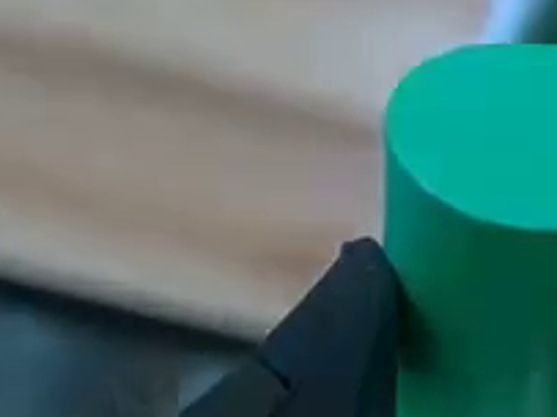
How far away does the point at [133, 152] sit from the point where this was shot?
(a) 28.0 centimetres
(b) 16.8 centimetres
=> a
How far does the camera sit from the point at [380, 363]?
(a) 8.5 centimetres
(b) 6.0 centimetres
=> a
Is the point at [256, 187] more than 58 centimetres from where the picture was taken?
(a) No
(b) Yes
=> a
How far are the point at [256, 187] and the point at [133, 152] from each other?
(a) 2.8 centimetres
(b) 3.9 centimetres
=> b
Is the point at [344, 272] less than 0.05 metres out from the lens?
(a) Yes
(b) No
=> b
